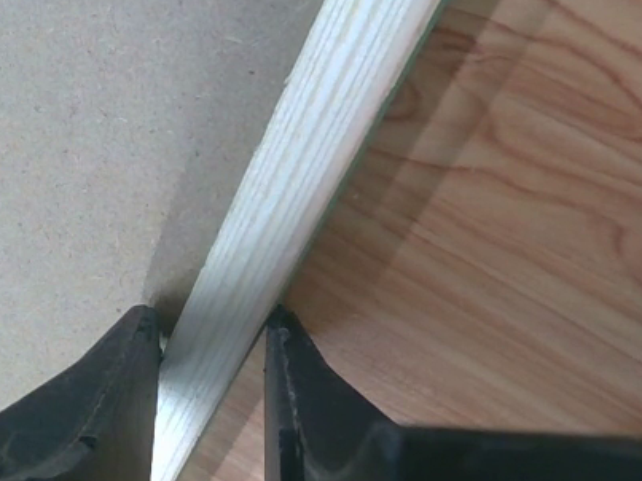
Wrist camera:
Input: Say how far the spot at pixel (174, 34) is from the spot at pixel (86, 120). (in m) Just the number.
Output: 0.027
Input: Less than 0.3 m from the camera: is that where the spot at pixel (336, 332) is?
Output: yes
Input: What depth does the camera see the spot at pixel (540, 367) at (m)? Just the number.
Output: 0.138
Input: How far does the camera sit from the spot at pixel (86, 120) (m)? Just the number.
Output: 0.131
Input: camera to the spot at pixel (26, 220) distance pls
(in m) Just the number.
Output: 0.147
Input: Given 0.06 m, is the spot at pixel (472, 328) nearer the camera than that?
Output: no
